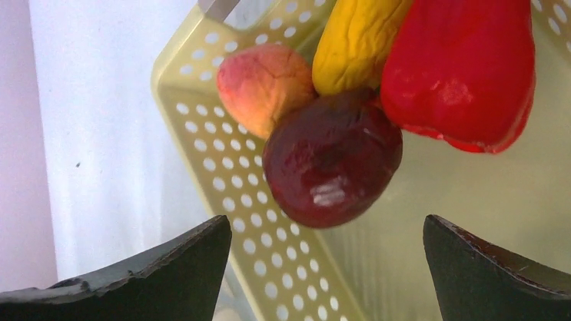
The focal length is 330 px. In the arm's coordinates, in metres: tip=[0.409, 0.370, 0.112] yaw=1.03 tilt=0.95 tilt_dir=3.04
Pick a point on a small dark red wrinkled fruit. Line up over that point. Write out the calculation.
Small dark red wrinkled fruit: at (333, 149)
Where the gripper would land: (371, 211)
Offset right in the image: about -0.010 m
Offset up in the image: about 0.035 m
Image right, in the arm's axes = (cos(yaw), sin(yaw)) = (cos(1.03), sin(1.03)) = (0.515, 0.857)
Image up, in the arm's axes = (-sin(yaw), cos(yaw)) = (-0.857, 0.515)
Move = offset right * image right + offset up * image up = -0.010 * (0.515, 0.857) + 0.035 * (-0.857, 0.515) = (-0.035, 0.009) m
Goal = tip + move = (0.409, 0.370) + (-0.035, 0.009) = (0.374, 0.379) m
Length of the move = sqrt((-0.035)^2 + 0.009^2) = 0.036 m
Lined up already (within 0.02 m)? 0.036 >= 0.02, so no
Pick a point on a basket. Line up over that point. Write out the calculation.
Basket: at (549, 199)
Where the gripper would land: (371, 211)
Offset right in the image: about 0.089 m
Offset up in the image: about 0.007 m
Image right, in the arm's axes = (cos(yaw), sin(yaw)) = (cos(1.03), sin(1.03)) = (0.515, 0.857)
Image up, in the arm's axes = (-sin(yaw), cos(yaw)) = (-0.857, 0.515)
Move = offset right * image right + offset up * image up = 0.089 * (0.515, 0.857) + 0.007 * (-0.857, 0.515) = (0.040, 0.080) m
Goal = tip + move = (0.409, 0.370) + (0.040, 0.080) = (0.449, 0.450) m
Length of the move = sqrt(0.040^2 + 0.080^2) = 0.089 m
Lined up already (within 0.02 m)? 0.089 >= 0.02, so no
